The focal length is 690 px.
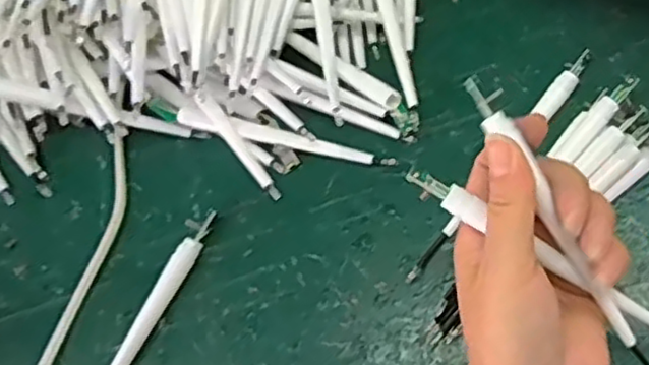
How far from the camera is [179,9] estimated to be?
400 mm

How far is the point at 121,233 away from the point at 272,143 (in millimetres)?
97

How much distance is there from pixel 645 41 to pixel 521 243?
0.19 m

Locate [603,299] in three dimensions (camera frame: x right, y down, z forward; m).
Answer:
(0.117, 0.050, 0.278)

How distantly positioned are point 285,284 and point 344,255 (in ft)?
0.11

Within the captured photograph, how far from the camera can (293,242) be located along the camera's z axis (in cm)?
39.5

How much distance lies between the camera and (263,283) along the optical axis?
39.4 cm

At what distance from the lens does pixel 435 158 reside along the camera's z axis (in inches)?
15.35

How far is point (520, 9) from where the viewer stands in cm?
40.0

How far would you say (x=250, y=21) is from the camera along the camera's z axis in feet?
1.31

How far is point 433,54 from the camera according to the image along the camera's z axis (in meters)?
0.41

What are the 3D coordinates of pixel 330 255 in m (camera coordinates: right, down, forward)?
(0.006, 0.039, 0.387)

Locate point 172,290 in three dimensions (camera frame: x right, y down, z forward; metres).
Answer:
(-0.076, 0.057, 0.407)

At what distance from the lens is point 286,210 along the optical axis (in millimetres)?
402

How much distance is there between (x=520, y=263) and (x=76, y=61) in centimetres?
28.6

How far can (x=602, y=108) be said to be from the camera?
1.135 ft
